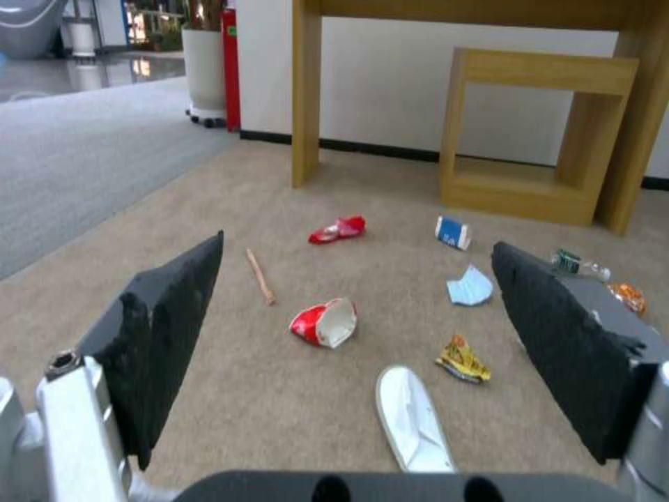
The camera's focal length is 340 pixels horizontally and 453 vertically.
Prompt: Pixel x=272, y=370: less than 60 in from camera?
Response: yes

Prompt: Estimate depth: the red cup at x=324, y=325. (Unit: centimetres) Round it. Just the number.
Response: 78

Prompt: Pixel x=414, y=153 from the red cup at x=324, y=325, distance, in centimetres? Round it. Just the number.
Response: 145

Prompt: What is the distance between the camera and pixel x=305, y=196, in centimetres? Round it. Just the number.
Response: 149

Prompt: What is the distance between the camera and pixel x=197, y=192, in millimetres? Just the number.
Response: 1473

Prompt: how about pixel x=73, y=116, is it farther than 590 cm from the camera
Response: no

